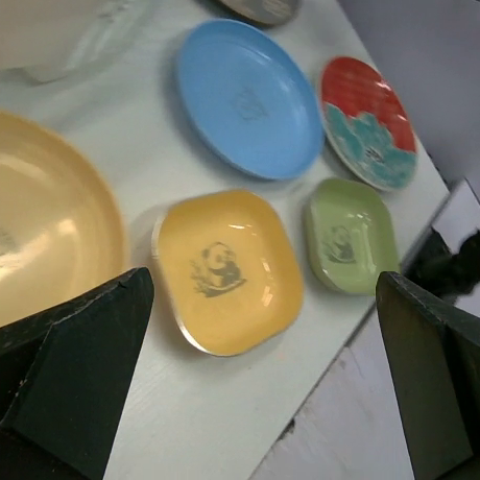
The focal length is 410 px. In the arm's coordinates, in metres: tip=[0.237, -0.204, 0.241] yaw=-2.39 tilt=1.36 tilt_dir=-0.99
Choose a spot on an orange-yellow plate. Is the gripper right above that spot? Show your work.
Orange-yellow plate: at (223, 253)
Going straight down, the gripper lands at: (90, 348)
Offset right in the image ≈ 0.108 m
Offset up in the image ≈ 0.103 m
Image right, in the arm's axes = (cos(yaw), sin(yaw)) = (cos(-2.39), sin(-2.39)) = (-0.731, -0.683)
Image up, in the arm's axes = (-sin(yaw), cos(yaw)) = (0.683, -0.731)
Move = offset right · image right + offset up · image up = 0.108 · (-0.731, -0.683) + 0.103 · (0.683, -0.731) = (-0.009, -0.149) m
Target = tip + move = (0.237, -0.204) + (-0.009, -0.149) = (0.228, -0.353) m
Distance to move = √((-0.009)² + (-0.149)²) = 0.149 m
Lined up (within 0.02 m)? 0.149 ≥ 0.02, so no
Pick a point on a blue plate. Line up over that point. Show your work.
Blue plate: at (248, 99)
Going straight down, the gripper lands at: (90, 348)
Offset right in the image ≈ 0.122 m
Offset up in the image ≈ 0.299 m
Image right, in the arm's axes = (cos(yaw), sin(yaw)) = (cos(-2.39), sin(-2.39)) = (-0.731, -0.683)
Image up, in the arm's axes = (-sin(yaw), cos(yaw)) = (0.683, -0.731)
Move = offset right · image right + offset up · image up = 0.122 · (-0.731, -0.683) + 0.299 · (0.683, -0.731) = (0.115, -0.302) m
Target = tip + move = (0.237, -0.204) + (0.115, -0.302) = (0.352, -0.506) m
Distance to move = √(0.115² + (-0.302)²) = 0.323 m
Lined up to begin with (within 0.02 m)? 0.323 ≥ 0.02, so no
